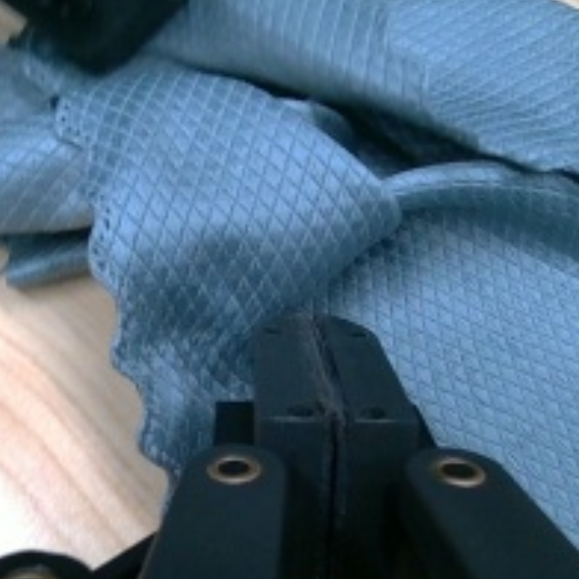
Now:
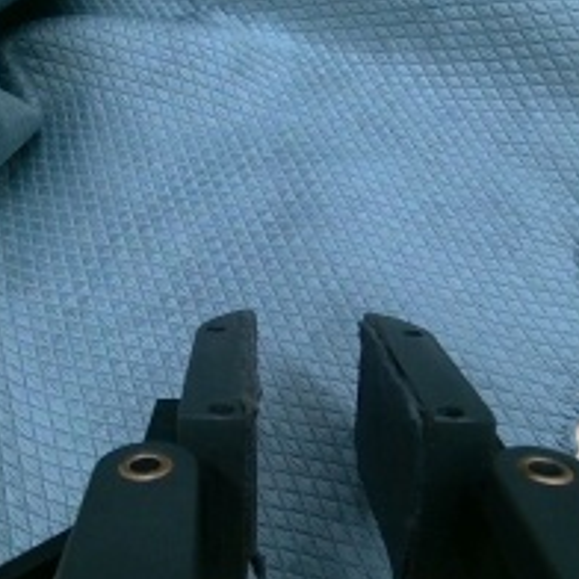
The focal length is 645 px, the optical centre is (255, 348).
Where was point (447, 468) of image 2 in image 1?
on the gripper
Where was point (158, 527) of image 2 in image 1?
on the gripper
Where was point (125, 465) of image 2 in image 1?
on the gripper
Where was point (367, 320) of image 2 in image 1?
on the gripper
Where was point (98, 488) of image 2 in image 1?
on the gripper
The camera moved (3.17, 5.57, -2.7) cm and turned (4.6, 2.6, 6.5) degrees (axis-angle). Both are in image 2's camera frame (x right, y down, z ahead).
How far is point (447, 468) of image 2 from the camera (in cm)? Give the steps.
Same point in image 1: it moves with the camera, so can't triangulate
Depth: about 7.0 cm
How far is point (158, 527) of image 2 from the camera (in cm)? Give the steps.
Same point in image 1: it moves with the camera, so can't triangulate
Depth: about 5.9 cm
